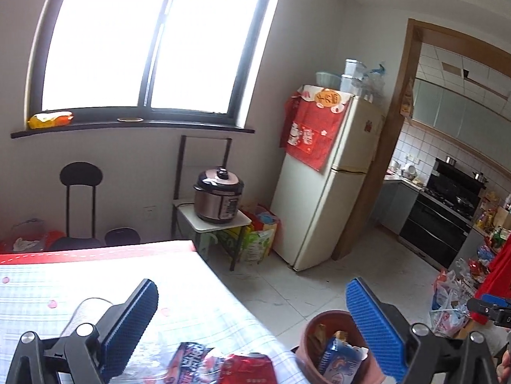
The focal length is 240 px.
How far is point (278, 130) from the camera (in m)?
1.77
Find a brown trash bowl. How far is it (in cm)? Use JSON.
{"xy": [370, 376], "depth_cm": 46.3}
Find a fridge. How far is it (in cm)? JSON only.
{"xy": [313, 204], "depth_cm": 160.6}
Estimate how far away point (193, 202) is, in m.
1.53
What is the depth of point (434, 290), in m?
1.92
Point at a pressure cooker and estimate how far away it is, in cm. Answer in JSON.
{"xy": [217, 189], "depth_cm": 125.0}
